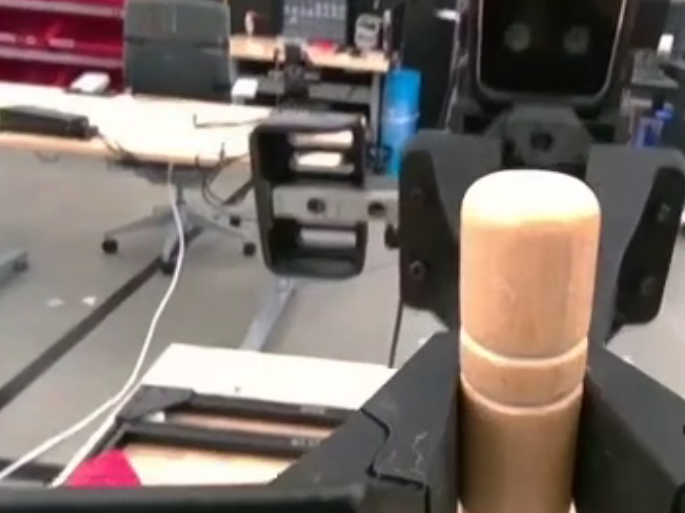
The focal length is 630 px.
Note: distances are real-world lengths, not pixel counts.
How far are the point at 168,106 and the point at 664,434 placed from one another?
260.3 cm

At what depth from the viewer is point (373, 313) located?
2.72 metres

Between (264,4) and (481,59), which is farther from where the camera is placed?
(264,4)

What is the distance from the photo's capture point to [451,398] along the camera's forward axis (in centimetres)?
8.0

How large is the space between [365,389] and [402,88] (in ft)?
12.72

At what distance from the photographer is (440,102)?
456.3 cm

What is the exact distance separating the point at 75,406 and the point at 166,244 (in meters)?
1.22

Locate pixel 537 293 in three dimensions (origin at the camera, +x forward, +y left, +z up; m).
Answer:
(0.071, -0.023, -0.004)

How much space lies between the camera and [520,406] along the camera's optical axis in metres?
0.08

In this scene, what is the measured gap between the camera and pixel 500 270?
2.81 inches

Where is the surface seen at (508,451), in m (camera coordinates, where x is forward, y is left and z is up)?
(0.080, -0.022, -0.025)

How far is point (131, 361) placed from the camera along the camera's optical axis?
239.4 centimetres

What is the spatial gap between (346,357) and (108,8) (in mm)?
3403

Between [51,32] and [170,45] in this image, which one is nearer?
[170,45]

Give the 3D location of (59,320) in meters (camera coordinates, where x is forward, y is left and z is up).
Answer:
(2.646, 1.067, -0.249)

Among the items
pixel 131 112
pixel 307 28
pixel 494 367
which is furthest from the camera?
pixel 307 28

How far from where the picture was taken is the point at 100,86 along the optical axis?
2791 mm

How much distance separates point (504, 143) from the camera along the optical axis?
193mm

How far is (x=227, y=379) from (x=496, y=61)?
2.141 feet

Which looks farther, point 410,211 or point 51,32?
point 51,32

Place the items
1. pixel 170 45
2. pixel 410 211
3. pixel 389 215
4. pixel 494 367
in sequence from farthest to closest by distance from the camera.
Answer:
pixel 170 45 > pixel 389 215 > pixel 410 211 > pixel 494 367

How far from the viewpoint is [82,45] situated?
15.324ft
